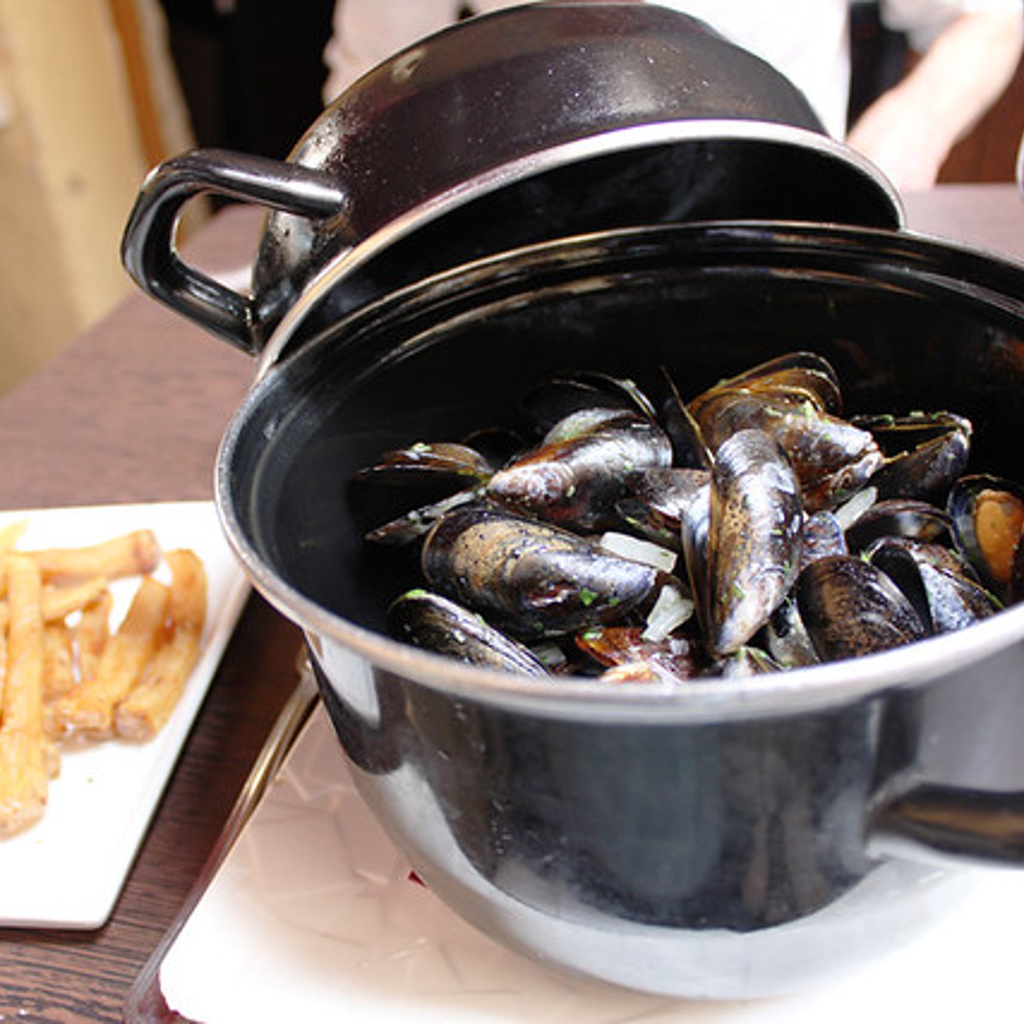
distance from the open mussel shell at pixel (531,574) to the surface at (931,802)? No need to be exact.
0.10 m
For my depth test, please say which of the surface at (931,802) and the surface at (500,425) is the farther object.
the surface at (500,425)
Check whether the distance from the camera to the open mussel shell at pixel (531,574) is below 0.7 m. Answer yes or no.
yes
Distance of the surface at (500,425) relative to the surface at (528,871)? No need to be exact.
0.14 m
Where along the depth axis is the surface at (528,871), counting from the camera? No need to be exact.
0.25 m
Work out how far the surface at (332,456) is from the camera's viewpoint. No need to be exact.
0.33 m
